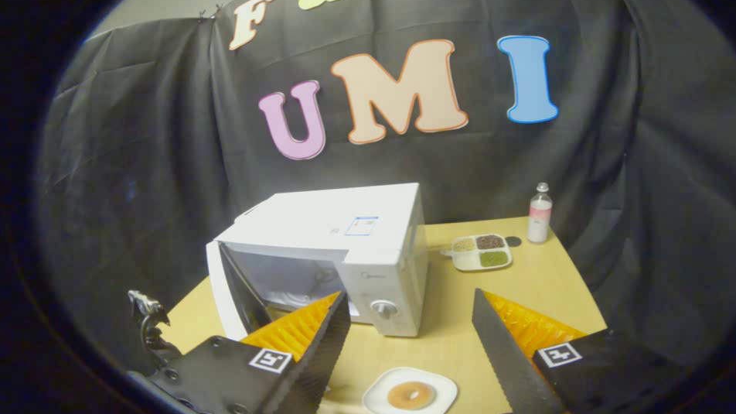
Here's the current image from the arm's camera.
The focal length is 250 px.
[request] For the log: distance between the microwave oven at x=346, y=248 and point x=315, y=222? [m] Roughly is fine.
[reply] 0.14
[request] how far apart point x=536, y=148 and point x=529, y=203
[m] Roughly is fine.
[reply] 0.21
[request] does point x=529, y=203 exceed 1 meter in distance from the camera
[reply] nope
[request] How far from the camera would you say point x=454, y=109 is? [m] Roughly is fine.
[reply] 0.60
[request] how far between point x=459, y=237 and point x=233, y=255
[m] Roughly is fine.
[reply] 0.63
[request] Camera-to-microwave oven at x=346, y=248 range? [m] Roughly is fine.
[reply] 0.37
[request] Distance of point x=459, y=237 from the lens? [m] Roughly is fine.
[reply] 0.71
